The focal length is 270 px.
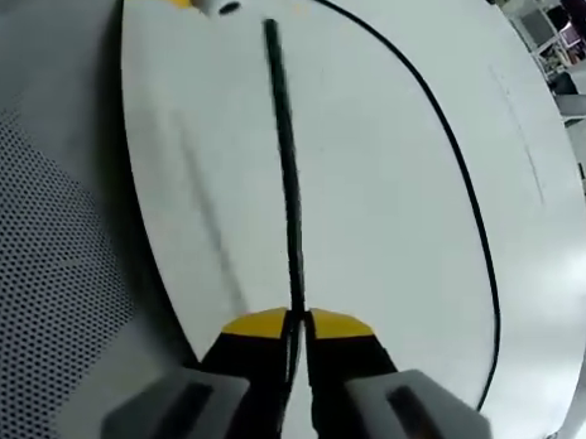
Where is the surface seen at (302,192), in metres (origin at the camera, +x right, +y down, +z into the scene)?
(0.007, -0.020, 0.193)

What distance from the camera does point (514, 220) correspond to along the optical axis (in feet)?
0.93

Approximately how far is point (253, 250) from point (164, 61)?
169 mm

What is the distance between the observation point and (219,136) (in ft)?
0.59

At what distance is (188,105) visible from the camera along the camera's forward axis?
176mm

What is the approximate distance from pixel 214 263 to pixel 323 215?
0.09m

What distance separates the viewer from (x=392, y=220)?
0.21 meters

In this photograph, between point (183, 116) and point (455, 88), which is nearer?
point (183, 116)

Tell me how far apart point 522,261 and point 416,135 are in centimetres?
26.3

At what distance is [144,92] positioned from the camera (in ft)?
0.55

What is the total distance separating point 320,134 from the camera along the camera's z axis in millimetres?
204

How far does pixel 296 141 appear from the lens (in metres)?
0.20

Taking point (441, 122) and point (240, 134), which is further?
point (441, 122)

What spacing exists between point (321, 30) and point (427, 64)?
5.93 inches

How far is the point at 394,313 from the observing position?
20.3 centimetres

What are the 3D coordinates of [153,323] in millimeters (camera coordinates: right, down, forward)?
(-94, 72, 154)

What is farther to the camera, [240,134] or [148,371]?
[240,134]

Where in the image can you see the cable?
[286, 179]
